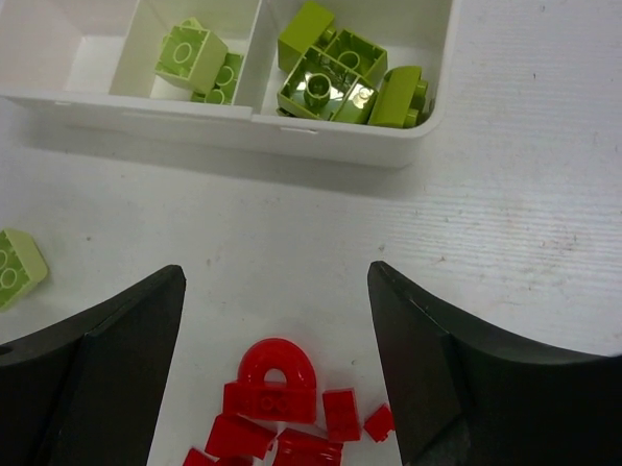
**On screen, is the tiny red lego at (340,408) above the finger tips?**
no

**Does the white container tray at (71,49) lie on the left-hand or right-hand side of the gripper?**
left

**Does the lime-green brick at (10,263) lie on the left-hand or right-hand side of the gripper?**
left

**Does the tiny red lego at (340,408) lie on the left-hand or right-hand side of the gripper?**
right

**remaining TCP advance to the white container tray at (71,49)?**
22.3 centimetres

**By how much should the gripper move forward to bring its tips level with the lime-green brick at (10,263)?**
7.1 centimetres

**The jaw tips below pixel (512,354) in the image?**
no

